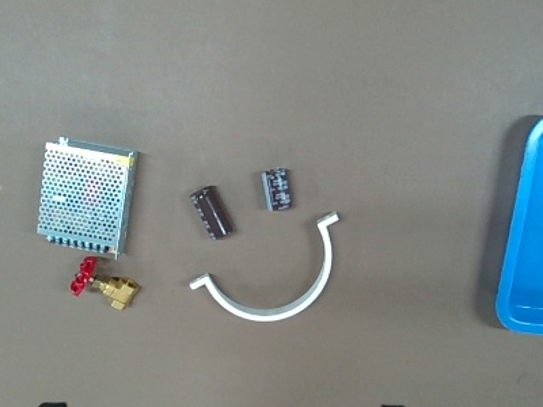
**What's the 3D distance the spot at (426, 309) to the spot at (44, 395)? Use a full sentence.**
distance from the spot at (426, 309) to the spot at (44, 395) is roughly 0.517 m

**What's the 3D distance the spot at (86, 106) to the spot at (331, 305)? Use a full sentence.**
distance from the spot at (86, 106) to the spot at (331, 305) is roughly 0.389 m

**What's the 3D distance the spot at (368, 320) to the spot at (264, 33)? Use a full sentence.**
distance from the spot at (368, 320) to the spot at (264, 33) is roughly 0.374 m

